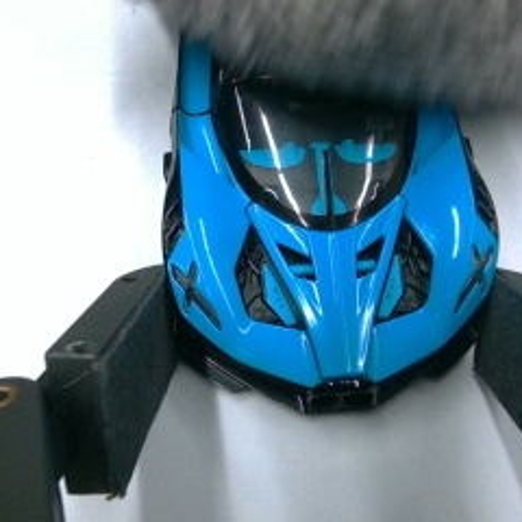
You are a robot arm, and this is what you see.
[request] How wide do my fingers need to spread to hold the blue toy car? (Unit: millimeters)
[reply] Roughly 59 mm
